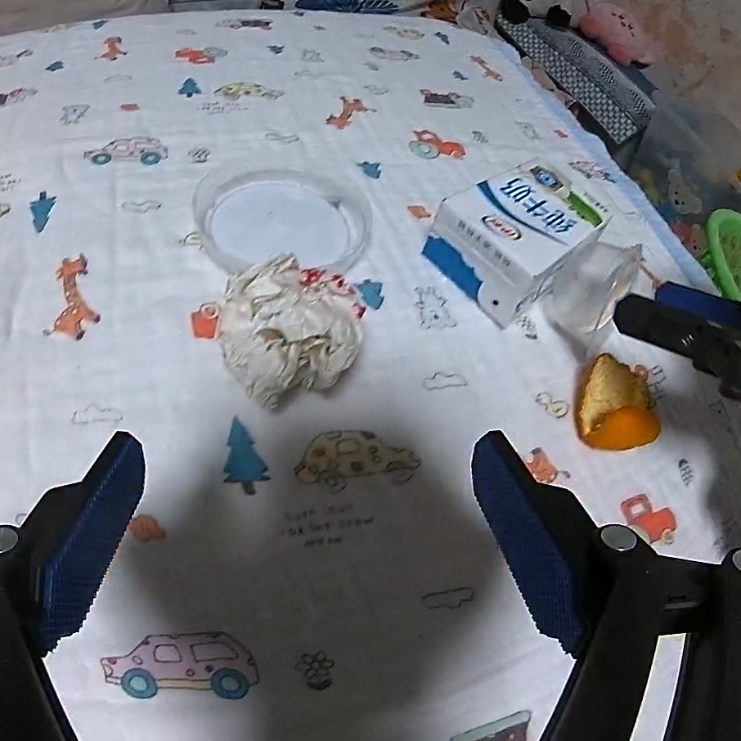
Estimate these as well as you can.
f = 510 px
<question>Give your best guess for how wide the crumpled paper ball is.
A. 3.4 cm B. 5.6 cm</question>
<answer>B</answer>
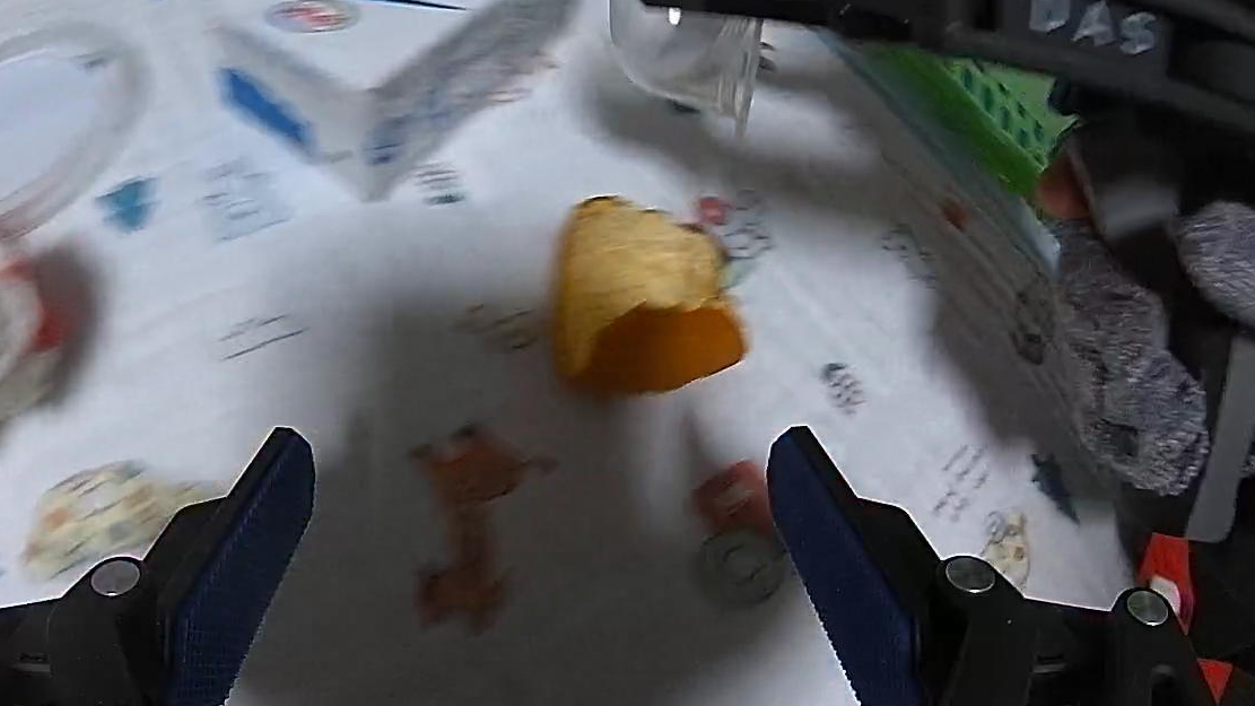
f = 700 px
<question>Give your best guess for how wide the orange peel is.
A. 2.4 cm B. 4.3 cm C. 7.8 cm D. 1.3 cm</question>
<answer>B</answer>
